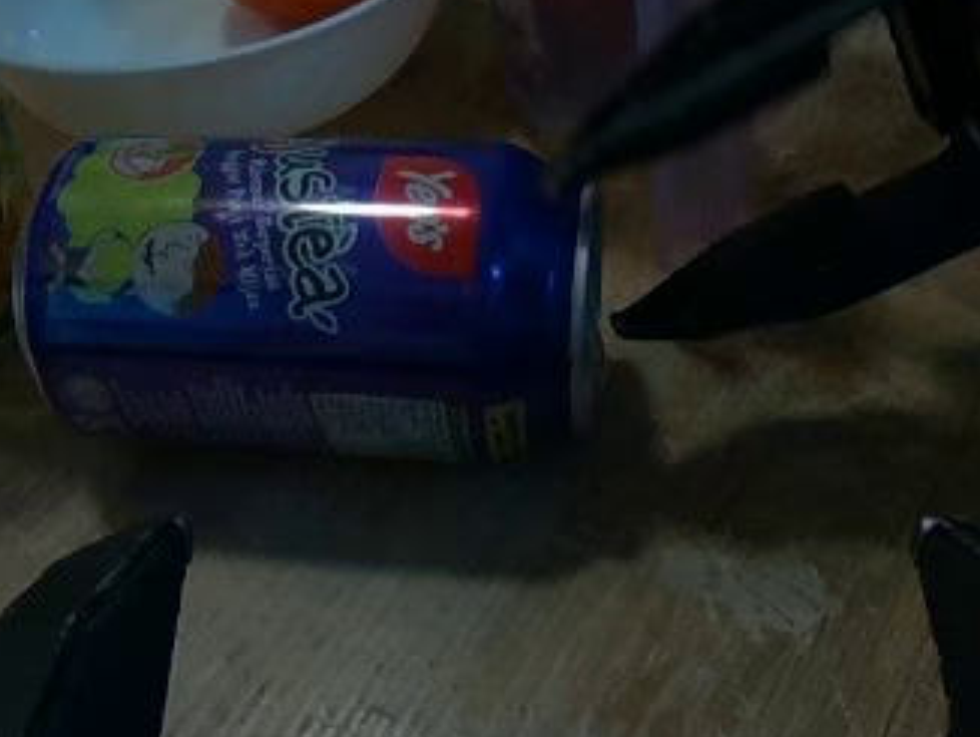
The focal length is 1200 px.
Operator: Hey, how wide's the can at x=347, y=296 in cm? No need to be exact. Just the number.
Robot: 6
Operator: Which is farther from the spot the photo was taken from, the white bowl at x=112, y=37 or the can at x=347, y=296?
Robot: white bowl
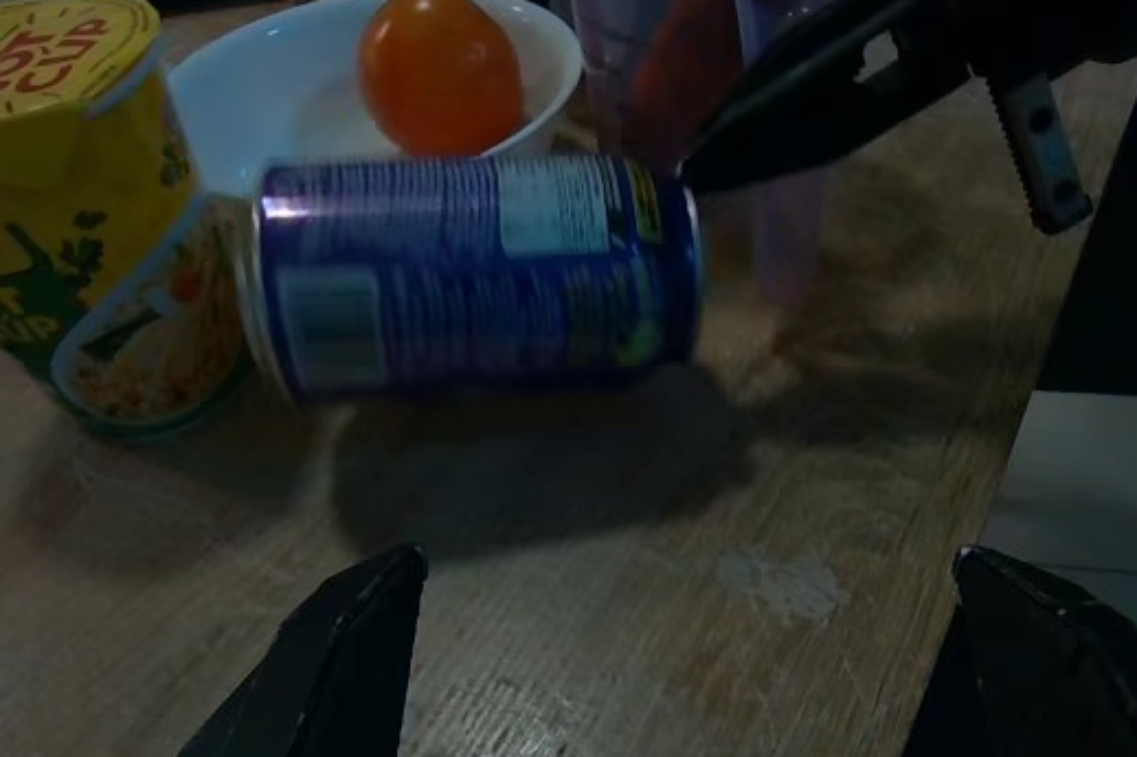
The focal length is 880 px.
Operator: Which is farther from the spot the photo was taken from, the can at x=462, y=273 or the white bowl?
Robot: white bowl
